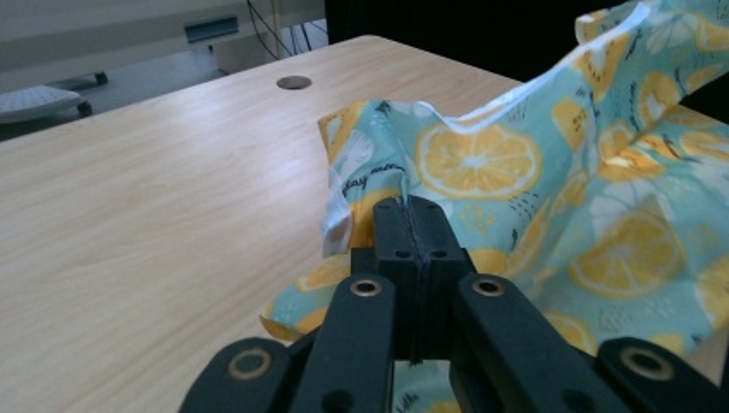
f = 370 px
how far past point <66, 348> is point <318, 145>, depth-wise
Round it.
18 centimetres
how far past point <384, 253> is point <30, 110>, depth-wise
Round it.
138 centimetres
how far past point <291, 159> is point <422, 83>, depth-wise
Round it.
15 centimetres
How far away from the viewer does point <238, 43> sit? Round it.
175 centimetres
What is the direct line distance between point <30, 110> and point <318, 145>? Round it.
168 centimetres
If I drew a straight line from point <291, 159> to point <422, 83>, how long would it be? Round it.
26 centimetres
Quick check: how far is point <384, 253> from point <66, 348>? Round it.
25 centimetres
